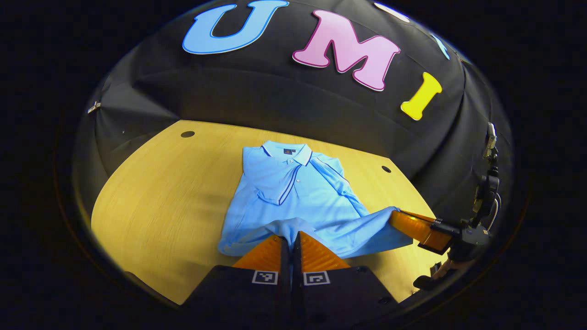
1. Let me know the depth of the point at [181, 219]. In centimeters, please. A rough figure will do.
Close to 19 cm.
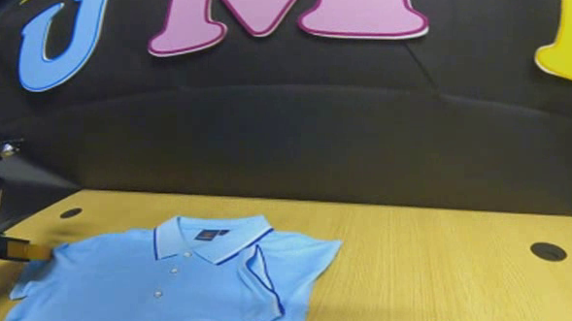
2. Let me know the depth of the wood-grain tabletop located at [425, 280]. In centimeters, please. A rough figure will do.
Close to 27 cm.
